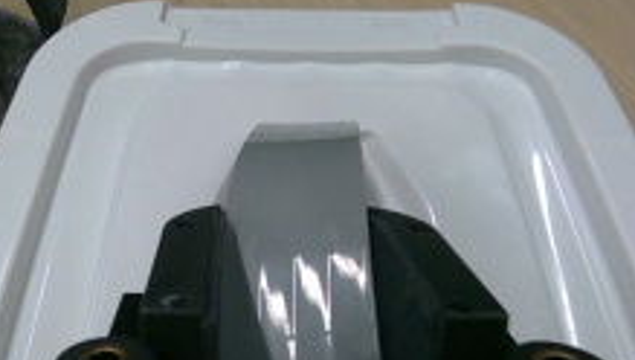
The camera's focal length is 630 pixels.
If you stretched a string from point column 494, row 135 straight to point column 239, row 317, how long would it be?

About 5.7 inches.

If you stretched a string from point column 59, row 274 straight to point column 630, row 68, how long would it be?

About 14.7 inches.

If you stretched a string from point column 172, row 184 straight to point column 520, row 230, how long would it be?

About 4.1 inches.

How far does the camera sit from point column 239, row 317?

About 3.6 inches.

